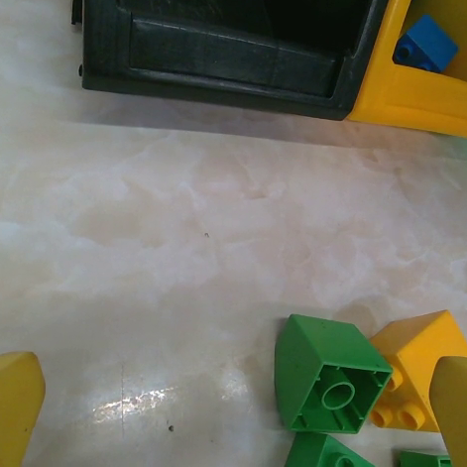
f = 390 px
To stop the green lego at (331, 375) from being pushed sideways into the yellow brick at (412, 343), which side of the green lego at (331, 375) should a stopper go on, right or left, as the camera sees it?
right
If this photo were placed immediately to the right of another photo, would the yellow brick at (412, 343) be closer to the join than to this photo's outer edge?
no
